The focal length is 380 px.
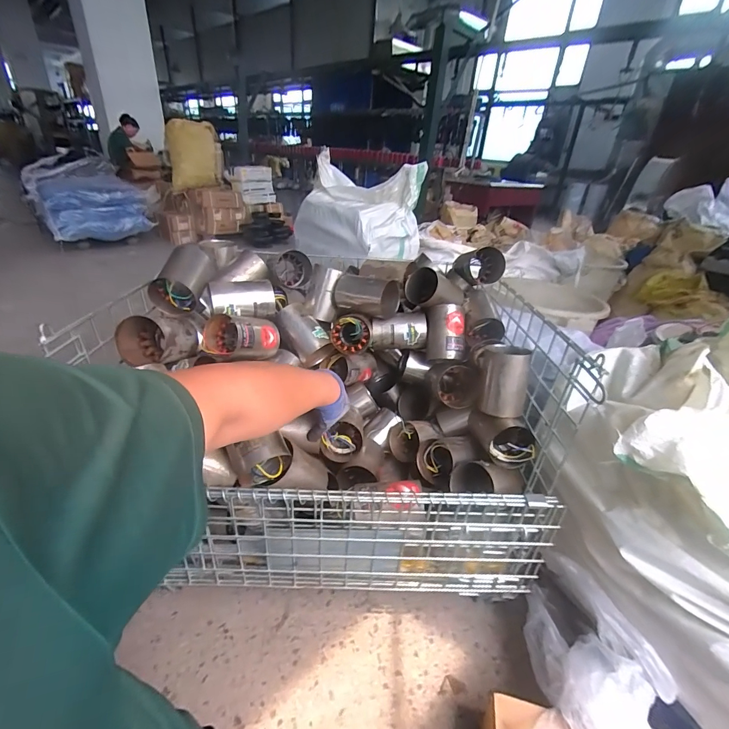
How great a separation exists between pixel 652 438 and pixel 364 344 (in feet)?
1.809

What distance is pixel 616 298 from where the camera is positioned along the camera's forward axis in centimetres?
226.6

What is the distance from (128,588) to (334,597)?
2.491 feet

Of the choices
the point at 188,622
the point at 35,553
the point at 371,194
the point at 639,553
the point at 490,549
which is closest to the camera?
the point at 35,553

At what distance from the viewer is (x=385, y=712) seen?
0.684 metres

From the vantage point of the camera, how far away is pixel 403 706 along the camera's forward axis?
27.29 inches

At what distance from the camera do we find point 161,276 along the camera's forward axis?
0.723 meters

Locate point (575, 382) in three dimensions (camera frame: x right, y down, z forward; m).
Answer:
(0.345, 0.030, 0.616)

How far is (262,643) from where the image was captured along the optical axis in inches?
30.08

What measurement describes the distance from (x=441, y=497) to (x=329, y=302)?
530 millimetres

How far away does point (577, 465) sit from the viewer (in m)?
0.695

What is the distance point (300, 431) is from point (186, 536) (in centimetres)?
46.1

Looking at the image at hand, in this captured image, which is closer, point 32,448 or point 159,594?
point 32,448

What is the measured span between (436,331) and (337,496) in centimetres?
43.7

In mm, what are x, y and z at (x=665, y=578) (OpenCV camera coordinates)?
(448, 318, 560)

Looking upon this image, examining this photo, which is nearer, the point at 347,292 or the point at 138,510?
the point at 138,510

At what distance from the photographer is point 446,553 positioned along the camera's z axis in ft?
2.333

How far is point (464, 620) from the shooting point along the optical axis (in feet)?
2.730

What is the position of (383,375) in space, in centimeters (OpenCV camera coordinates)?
(5.3, 3.1, 103.7)

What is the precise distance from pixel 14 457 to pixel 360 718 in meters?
0.795

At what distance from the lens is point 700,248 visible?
202.0 cm

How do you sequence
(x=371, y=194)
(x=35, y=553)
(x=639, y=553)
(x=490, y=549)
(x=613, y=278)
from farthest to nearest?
(x=613, y=278), (x=371, y=194), (x=490, y=549), (x=639, y=553), (x=35, y=553)

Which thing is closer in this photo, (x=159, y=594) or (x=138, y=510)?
(x=138, y=510)
